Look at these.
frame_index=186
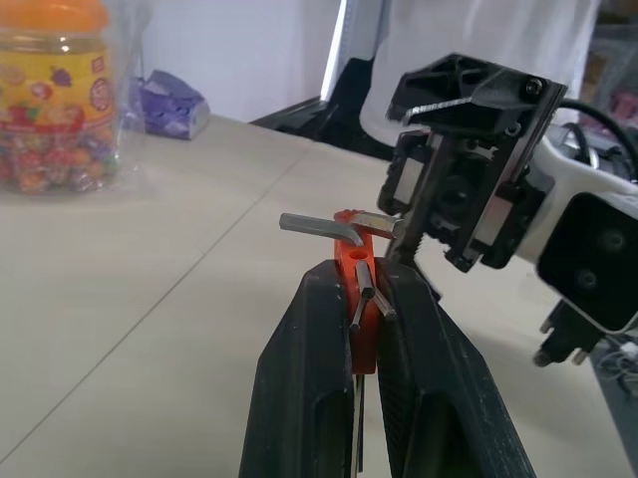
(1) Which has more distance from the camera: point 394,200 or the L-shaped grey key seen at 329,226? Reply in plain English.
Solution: Point 394,200 lies farther out.
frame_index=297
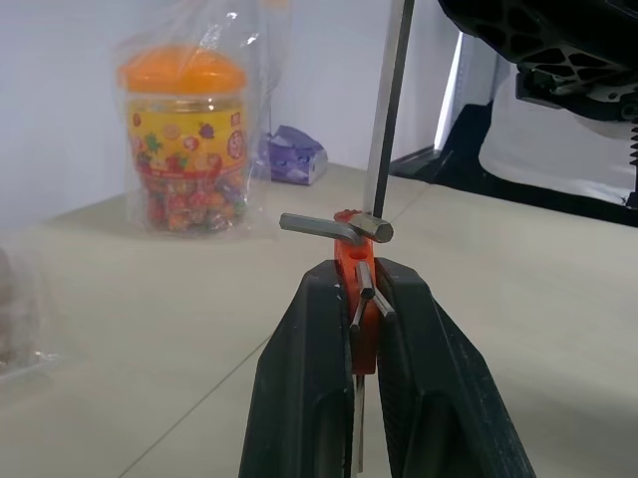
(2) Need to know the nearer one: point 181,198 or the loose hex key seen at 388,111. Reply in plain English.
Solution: It looks like the loose hex key seen at 388,111 is nearer.
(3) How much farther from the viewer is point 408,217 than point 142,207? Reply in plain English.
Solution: The gap is 9.5cm.
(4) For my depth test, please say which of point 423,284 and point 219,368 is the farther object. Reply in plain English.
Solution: Looks like point 219,368.
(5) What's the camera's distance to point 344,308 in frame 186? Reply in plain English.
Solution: It's about 7.3cm away.
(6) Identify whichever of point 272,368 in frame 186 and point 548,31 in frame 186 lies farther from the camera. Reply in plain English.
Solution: Point 548,31 in frame 186 lies farther out.
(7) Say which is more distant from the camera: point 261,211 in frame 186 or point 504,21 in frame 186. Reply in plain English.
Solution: Point 504,21 in frame 186 sits farther back.
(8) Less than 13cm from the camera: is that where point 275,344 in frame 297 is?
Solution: yes
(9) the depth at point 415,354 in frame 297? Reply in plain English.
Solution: Somewhere near 6.3cm.
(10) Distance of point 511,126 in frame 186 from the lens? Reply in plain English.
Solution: 13.7cm, roughly.
